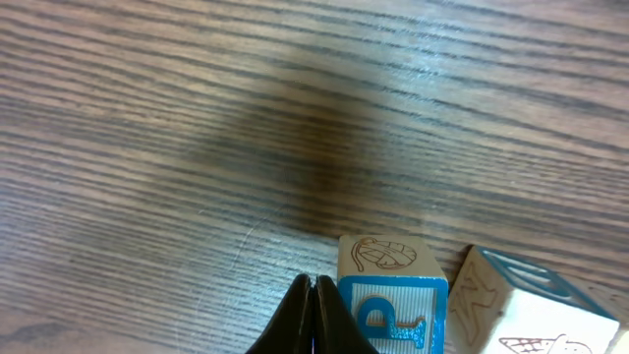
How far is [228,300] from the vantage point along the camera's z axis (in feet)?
0.41

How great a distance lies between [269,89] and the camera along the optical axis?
4.30 inches

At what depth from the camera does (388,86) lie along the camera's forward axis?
105 mm

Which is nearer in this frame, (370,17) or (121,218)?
(370,17)

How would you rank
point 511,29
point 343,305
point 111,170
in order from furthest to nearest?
1. point 111,170
2. point 511,29
3. point 343,305

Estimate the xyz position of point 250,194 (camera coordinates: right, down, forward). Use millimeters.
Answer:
(-23, 7, 117)

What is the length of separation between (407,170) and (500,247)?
0.04 m

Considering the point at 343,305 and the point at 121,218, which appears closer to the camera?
the point at 343,305

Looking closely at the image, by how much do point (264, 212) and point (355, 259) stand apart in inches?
1.54

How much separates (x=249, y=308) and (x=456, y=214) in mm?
86

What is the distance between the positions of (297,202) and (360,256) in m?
0.03

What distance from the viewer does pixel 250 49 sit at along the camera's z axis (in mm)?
107

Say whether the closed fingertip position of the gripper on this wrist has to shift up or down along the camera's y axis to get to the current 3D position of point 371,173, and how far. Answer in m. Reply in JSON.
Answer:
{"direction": "up", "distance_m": 0.036}

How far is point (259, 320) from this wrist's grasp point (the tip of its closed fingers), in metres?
0.04

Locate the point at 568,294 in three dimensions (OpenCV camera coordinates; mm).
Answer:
(74, 34, 92)

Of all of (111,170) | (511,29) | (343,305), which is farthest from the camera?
(111,170)

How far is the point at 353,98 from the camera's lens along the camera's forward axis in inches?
4.22

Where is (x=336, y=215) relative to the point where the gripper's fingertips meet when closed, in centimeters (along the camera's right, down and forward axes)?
(0.9, -2.0, 2.1)

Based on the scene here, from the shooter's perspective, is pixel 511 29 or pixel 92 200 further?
pixel 92 200

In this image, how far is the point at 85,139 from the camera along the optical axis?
11.9 cm

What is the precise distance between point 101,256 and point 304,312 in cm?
10.1

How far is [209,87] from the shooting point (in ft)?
0.36

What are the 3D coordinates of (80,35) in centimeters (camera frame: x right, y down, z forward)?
(-8.2, -5.0, 11.2)

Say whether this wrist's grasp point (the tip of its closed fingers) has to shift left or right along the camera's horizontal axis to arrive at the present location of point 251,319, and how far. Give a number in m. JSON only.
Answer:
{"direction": "left", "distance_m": 0.024}

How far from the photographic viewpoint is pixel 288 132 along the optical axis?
111mm

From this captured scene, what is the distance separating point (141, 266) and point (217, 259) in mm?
33

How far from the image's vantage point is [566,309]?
83 millimetres
